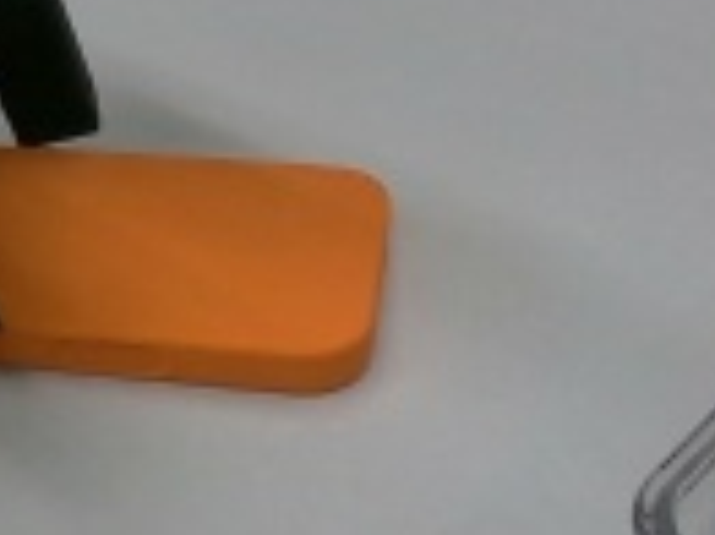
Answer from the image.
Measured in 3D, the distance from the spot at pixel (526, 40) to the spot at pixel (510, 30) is 0.8 centimetres.
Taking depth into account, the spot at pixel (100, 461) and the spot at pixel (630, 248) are 13.7 centimetres apart.
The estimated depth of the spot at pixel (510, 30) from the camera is 39.0 centimetres.
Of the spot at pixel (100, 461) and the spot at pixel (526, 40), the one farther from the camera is the spot at pixel (526, 40).
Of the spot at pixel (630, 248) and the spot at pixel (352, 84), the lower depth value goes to the spot at pixel (630, 248).
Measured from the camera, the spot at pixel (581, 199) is 30.7 centimetres away.
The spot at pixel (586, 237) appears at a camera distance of 29.1 centimetres.
